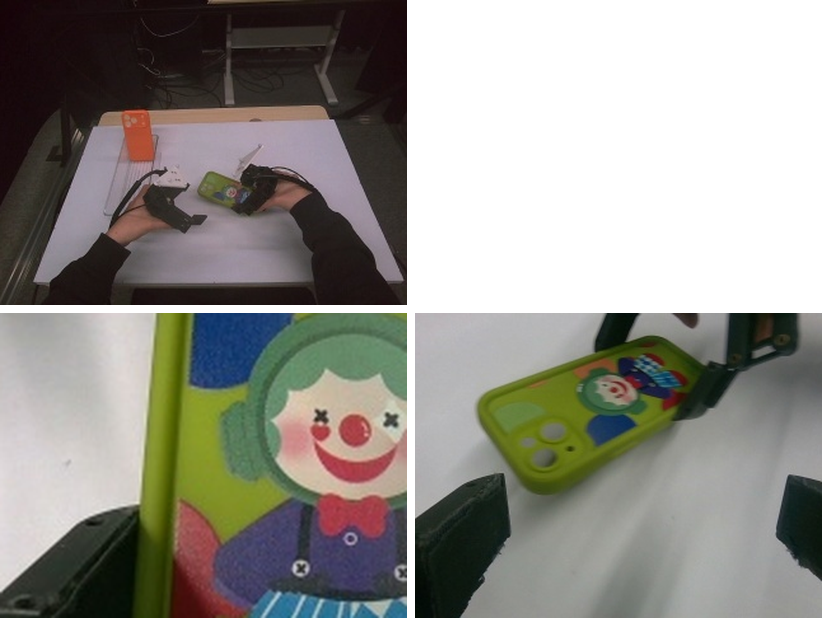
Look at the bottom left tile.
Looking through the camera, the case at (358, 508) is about 0.078 m away.
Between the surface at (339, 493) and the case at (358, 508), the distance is 0.004 m.
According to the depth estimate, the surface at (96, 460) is 0.154 m from the camera.
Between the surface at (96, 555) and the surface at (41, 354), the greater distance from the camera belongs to the surface at (41, 354).
